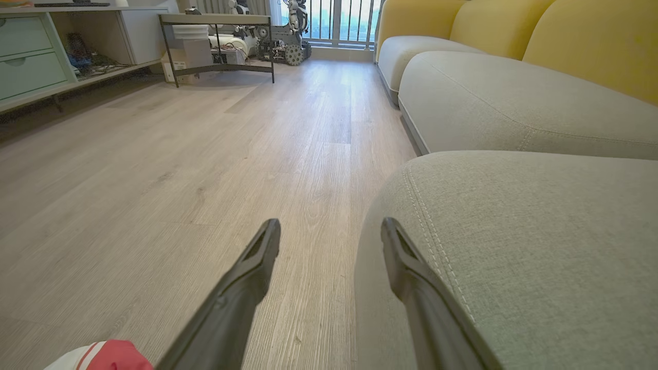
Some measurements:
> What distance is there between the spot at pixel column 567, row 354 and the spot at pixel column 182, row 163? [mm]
1103
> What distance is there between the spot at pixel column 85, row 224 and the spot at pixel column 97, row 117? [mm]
1021
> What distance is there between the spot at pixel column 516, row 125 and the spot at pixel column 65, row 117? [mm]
2034
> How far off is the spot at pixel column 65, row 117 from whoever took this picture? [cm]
135.7
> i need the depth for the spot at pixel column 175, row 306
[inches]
19.8
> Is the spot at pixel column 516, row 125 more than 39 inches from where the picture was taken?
No
